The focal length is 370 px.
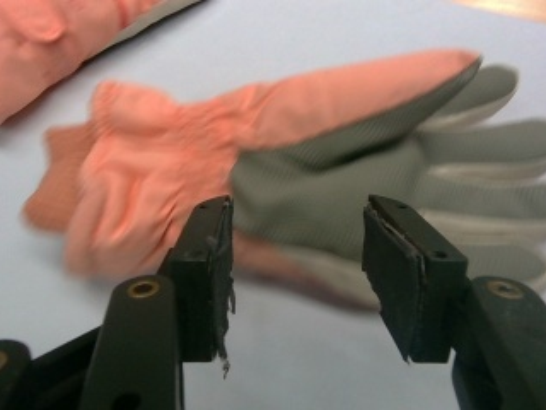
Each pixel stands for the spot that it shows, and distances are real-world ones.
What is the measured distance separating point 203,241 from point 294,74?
0.182 metres

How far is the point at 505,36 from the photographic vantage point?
251mm

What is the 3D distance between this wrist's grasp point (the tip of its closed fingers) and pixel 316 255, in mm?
42

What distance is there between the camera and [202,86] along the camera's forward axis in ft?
0.754

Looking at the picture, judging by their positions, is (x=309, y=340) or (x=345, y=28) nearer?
(x=309, y=340)

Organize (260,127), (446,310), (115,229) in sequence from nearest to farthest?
(446,310), (115,229), (260,127)

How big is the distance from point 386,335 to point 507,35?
224mm

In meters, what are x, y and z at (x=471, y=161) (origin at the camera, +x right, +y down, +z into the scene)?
(0.096, -0.021, 0.181)

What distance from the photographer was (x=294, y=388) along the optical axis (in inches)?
5.87

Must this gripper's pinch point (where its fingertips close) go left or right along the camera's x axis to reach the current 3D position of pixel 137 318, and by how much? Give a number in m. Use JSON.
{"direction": "left", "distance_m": 0.029}

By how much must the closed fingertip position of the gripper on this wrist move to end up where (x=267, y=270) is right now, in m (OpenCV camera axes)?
(-0.010, 0.024, 0.059)

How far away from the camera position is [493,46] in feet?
0.807

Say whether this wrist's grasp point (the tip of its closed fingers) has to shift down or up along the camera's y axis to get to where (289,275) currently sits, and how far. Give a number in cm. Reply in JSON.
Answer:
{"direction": "down", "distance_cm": 2.6}

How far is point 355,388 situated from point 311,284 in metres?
0.045

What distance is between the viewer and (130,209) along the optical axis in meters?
0.143

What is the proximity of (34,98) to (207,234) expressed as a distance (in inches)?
7.46

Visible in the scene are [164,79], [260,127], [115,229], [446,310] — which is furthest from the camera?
[164,79]

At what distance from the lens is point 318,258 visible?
0.494 feet

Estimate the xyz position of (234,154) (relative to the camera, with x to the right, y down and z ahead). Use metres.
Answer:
(-0.017, -0.022, 0.165)

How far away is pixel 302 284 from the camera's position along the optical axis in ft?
0.553

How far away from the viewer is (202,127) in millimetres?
167

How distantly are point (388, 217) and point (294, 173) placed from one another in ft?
0.246

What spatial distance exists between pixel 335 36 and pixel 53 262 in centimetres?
21.9

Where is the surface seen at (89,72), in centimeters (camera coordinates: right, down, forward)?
(-11.8, -8.5, 23.5)

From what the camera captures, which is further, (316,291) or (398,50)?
(398,50)

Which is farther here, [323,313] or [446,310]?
[323,313]

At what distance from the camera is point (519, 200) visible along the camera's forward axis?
0.170 m
